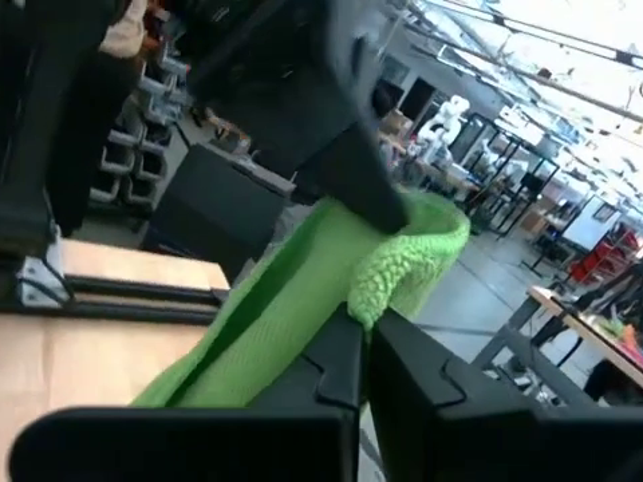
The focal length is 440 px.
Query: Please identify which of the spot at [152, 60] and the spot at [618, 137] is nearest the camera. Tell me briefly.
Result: The spot at [152, 60] sits closer.
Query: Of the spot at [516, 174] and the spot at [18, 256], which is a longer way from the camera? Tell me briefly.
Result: The spot at [516, 174] is more distant.
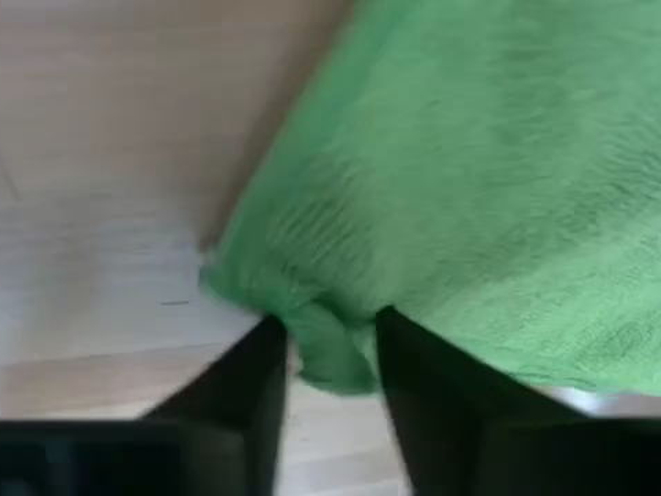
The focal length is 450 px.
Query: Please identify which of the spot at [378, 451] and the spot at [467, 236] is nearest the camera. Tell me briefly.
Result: The spot at [467, 236] sits closer.
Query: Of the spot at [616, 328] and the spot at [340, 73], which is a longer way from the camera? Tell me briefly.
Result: The spot at [616, 328] is more distant.
